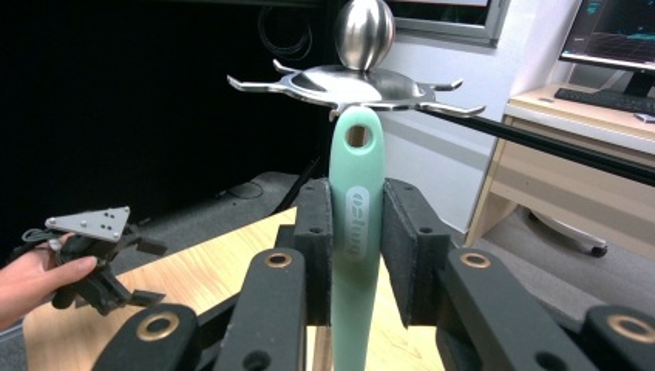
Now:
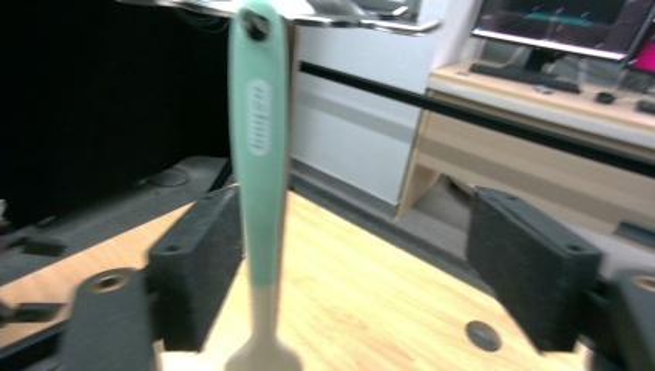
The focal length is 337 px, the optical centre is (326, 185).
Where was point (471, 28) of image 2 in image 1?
[560, 51]
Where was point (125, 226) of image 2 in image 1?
[206, 231]
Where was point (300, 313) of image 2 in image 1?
hidden
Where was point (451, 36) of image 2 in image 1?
[536, 59]
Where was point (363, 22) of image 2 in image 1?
[421, 104]
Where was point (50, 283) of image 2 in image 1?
[152, 276]
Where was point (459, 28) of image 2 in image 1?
[545, 52]
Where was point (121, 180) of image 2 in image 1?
[206, 189]
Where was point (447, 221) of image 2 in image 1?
[522, 256]
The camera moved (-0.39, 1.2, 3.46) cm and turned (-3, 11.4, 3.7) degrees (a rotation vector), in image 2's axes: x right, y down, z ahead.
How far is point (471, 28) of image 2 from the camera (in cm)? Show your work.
Match in image 1: (560, 51)
Lens distortion: small
Corrected for the turn = (560, 51) rotated by (3, -11.4, -3.7) degrees = (467, 34)
Parallax in y = 34 - 28 = 6 px, too small to triangulate
Estimated depth ≈ 155.4 cm
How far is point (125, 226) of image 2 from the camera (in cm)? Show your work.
Match in image 1: (206, 231)
Lens distortion: small
Corrected for the turn = (206, 231) rotated by (3, -11.4, -3.7) degrees = (128, 227)
Parallax in x = 128 - 125 = 3 px, too small to triangulate
Estimated depth ≈ 146.8 cm
